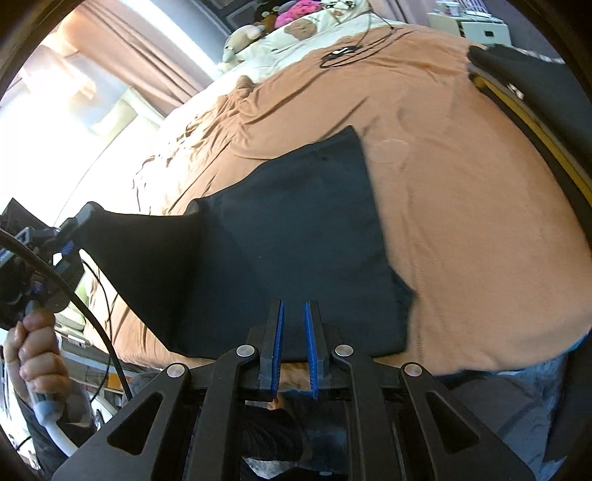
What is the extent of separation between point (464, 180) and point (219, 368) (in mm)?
238

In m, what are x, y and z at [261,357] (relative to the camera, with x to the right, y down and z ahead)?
(-0.012, 0.039, 0.076)

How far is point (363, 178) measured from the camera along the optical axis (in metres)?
0.231

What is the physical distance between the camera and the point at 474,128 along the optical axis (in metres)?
0.189

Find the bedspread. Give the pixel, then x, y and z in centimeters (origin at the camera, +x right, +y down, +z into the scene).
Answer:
(463, 185), at (15.9, -5.9, 16.9)

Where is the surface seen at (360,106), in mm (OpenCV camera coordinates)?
(108, -227, 311)

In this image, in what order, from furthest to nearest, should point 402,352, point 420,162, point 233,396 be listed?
point 420,162
point 402,352
point 233,396

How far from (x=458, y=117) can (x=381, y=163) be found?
138mm

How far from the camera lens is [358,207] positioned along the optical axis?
216 millimetres

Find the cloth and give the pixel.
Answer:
(296,229)

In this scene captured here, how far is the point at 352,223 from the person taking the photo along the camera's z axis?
212 millimetres

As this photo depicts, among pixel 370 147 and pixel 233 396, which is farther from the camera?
pixel 370 147

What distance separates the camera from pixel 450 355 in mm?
127

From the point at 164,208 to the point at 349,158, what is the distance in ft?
1.565

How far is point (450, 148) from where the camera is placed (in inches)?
7.56

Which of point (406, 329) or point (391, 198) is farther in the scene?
point (391, 198)

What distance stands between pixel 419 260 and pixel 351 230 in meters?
0.070

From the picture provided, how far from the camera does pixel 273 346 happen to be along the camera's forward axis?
0.083m

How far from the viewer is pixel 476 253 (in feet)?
0.460
